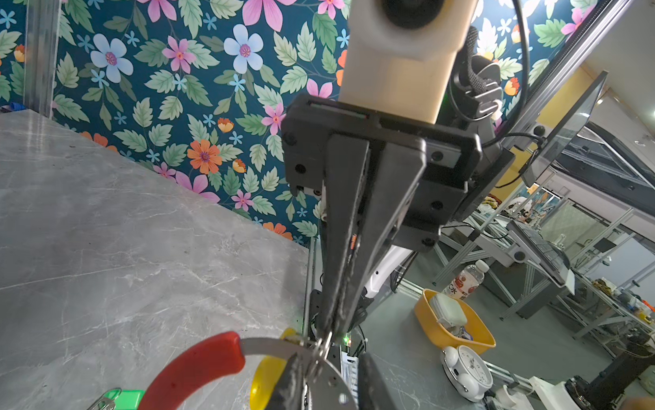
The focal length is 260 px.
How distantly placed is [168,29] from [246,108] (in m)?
0.211

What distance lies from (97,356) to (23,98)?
632 millimetres

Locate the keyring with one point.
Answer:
(266,344)

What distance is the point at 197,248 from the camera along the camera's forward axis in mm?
550

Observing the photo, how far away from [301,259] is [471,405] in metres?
0.532

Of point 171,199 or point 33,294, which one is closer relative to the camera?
point 33,294

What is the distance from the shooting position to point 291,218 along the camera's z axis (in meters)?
0.797

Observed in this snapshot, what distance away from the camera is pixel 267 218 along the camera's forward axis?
796mm

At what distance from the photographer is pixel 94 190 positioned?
52.6cm

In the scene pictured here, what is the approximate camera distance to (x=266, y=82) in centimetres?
64.6

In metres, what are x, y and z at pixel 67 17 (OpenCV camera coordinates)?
(-0.553, -0.372, 0.590)

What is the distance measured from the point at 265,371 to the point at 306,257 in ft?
1.954

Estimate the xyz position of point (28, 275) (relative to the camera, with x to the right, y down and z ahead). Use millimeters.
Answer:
(-404, 90, 360)

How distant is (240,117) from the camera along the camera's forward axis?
67.8 cm

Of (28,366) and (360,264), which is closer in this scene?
(360,264)

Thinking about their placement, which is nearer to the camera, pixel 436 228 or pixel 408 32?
pixel 408 32

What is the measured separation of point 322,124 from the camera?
0.428ft

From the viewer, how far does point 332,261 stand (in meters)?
0.104
